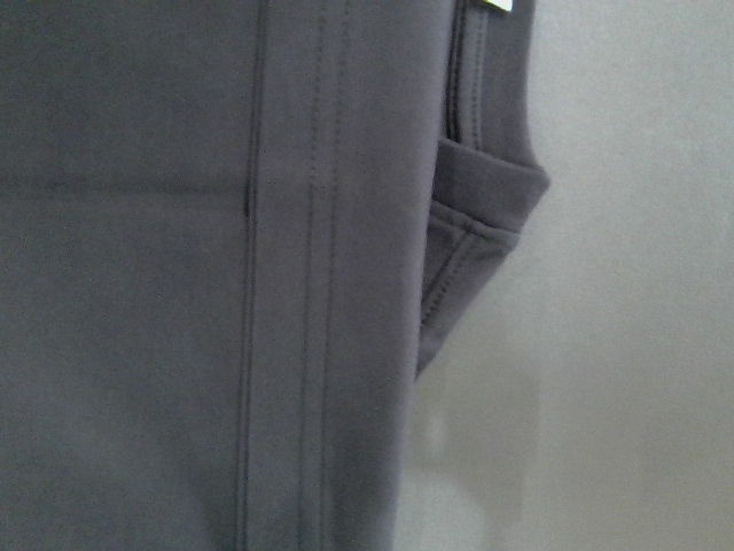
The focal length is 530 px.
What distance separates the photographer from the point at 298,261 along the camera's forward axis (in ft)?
0.471

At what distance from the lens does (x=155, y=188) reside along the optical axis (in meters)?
0.138

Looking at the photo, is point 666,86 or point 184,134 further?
point 666,86

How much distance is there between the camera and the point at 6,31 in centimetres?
12.9

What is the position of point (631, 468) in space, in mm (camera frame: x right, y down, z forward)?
(85, 63, 172)

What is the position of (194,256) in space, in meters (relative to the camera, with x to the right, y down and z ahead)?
(-0.046, -0.005, 0.141)

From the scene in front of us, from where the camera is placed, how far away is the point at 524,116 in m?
0.153

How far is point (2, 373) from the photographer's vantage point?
0.441 ft

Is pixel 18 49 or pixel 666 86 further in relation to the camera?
pixel 666 86

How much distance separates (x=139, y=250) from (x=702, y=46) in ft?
0.586

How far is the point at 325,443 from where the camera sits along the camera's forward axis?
0.149 m

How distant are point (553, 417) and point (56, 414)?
0.142m

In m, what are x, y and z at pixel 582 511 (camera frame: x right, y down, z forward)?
(0.069, 0.076, 0.170)

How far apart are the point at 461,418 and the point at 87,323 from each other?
0.108 m

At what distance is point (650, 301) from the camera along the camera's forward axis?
6.65 inches

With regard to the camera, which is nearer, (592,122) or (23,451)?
(23,451)

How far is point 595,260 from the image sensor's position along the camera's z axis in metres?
0.164

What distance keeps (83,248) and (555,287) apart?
0.439ft

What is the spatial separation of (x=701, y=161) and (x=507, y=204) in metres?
0.070

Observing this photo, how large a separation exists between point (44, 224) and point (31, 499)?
0.235ft

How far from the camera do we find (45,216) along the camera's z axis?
0.134 metres
